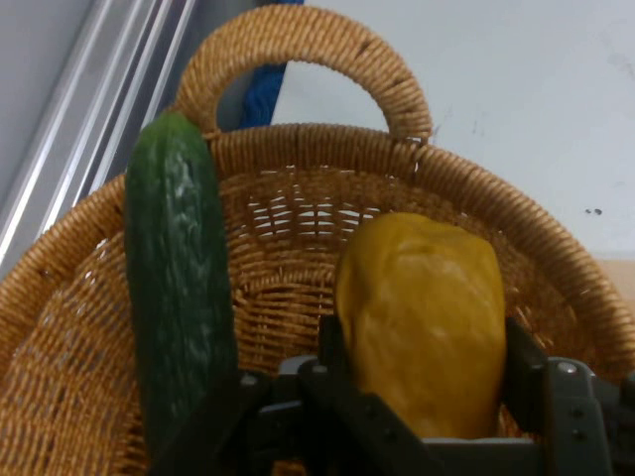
Prompt: Do you think pixel [116, 395] or the cucumber located at [179, 297] is closer to the camera?
Response: cucumber located at [179, 297]

Prompt: camera distance: pixel [593, 245] less than the yellow pepper located at [422, 317]?
Response: No

Prompt: In this image, is pixel [286, 270] over 100 millimetres away from the camera?
Response: Yes

Prompt: What's the depth to pixel [249, 392]? Give it in millimeters. No need to be exact.
Response: 126

